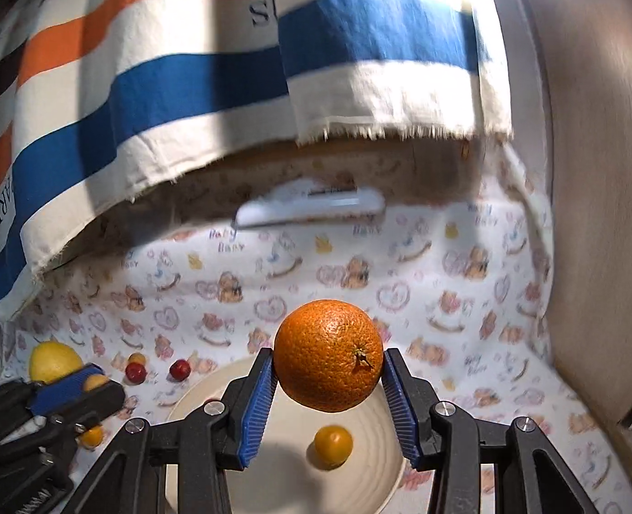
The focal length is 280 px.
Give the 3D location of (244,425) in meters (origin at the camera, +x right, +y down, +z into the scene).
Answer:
(-0.021, 0.047, 0.068)

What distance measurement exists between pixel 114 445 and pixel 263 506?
0.477 feet

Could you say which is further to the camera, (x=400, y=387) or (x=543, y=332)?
(x=543, y=332)

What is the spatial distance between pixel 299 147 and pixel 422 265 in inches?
9.22

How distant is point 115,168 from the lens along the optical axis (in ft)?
0.686

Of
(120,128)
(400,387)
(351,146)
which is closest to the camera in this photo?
(400,387)

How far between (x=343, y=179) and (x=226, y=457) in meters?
0.336

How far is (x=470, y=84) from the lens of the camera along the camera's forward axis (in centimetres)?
16.1

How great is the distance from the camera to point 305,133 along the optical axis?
7.83 inches

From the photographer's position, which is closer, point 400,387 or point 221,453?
point 221,453

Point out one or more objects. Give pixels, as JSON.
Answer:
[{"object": "wooden panel", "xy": [612, 203]}]

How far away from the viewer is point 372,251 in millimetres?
267

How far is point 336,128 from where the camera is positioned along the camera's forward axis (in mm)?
182

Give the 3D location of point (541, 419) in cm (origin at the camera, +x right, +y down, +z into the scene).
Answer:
(20.3, 14.1, 15.8)

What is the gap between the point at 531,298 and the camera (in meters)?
0.266

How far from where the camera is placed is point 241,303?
289 millimetres

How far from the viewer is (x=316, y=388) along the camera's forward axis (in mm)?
96

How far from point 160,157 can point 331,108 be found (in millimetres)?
137
